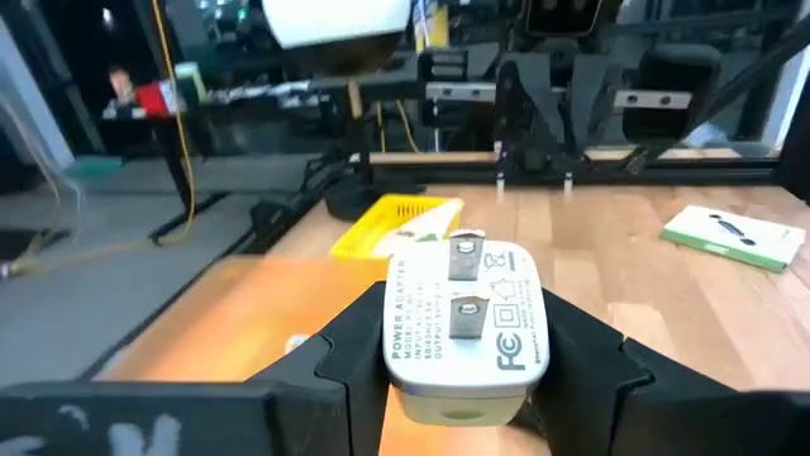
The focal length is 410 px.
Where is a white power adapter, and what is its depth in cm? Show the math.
Location: (465, 329)
Endpoints: (384, 328), (546, 328)
Size in pixels = 546 - 384 = 162 px
True size: about 3.1 cm
Distance from the camera = focal length * true size / size in pixels = 410 * 3.1 / 162 = 7.8 cm
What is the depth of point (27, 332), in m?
1.917
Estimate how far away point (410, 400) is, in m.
0.080
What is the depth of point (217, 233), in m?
2.674
